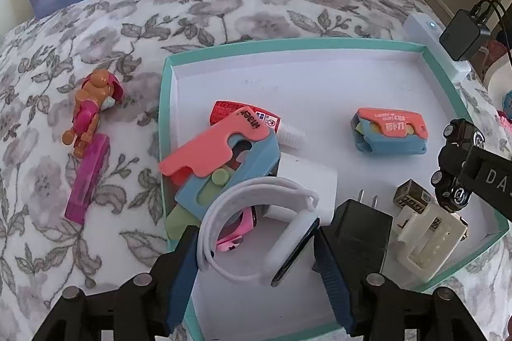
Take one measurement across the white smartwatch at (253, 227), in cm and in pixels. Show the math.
True size ~ 4.9 cm
Endpoints: (207, 210), (304, 247)
Apparent size = sqrt((304 - 207)**2 + (247 - 210)**2) = 104 px
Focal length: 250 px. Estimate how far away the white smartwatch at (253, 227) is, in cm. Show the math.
Depth = focal length * true size / apparent size = 250 * 4.9 / 104 = 11.8 cm
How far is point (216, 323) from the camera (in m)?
0.15
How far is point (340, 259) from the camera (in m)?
0.09
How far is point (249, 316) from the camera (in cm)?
15.2
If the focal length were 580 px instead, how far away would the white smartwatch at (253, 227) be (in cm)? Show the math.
Depth = focal length * true size / apparent size = 580 * 4.9 / 104 = 27.3 cm
